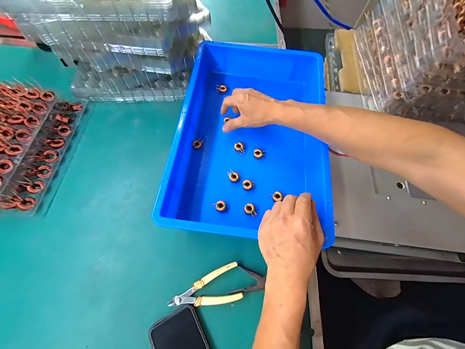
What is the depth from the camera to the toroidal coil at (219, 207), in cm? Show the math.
Edge pixels: (212, 205), (226, 205)
Actual size across the view ≈ 2.8 cm
Size in the image = 226 - 212 = 14 px
Focal length ≈ 200 px
Depth = focal length × actual size / size in the image = 200 × 2.8 / 14 = 40.0 cm
